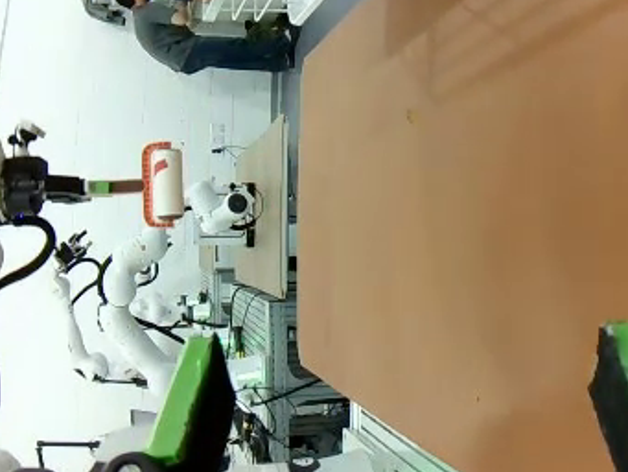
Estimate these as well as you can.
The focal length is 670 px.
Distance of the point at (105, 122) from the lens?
I'd estimate 3619 mm.
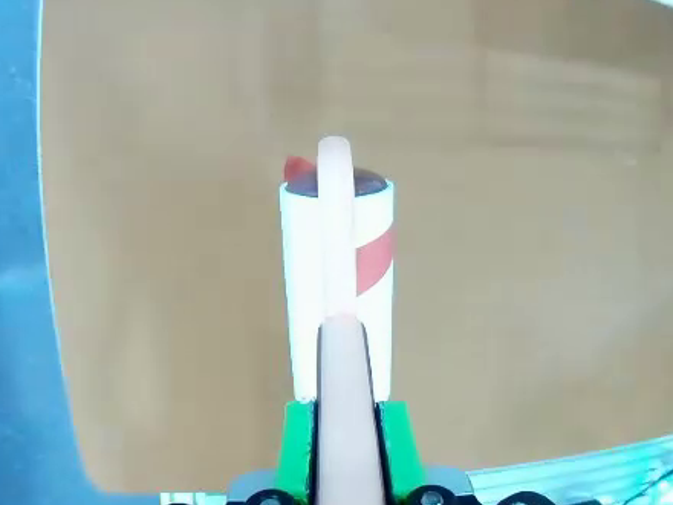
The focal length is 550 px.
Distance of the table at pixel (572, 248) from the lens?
I'd estimate 551 mm.
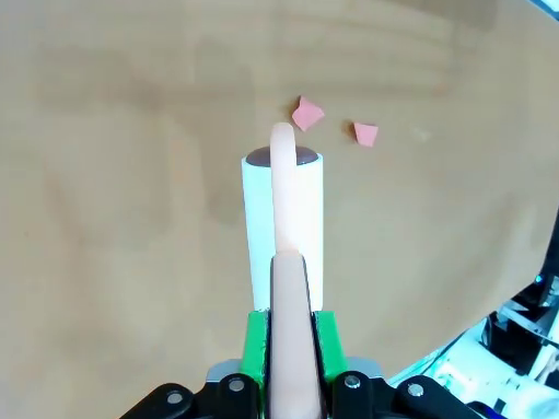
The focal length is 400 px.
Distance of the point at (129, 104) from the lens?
I'd estimate 247 mm.
